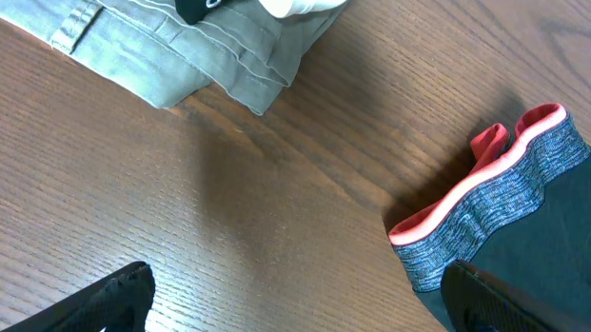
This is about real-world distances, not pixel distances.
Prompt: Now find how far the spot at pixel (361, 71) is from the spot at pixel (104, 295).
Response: 23.2 cm

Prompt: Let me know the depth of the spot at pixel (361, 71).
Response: 25.3 cm

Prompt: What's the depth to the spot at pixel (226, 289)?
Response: 20.7 cm

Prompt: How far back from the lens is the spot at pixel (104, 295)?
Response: 7.3 cm

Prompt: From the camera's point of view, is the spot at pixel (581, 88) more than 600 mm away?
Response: no

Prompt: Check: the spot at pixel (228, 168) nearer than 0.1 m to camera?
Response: no

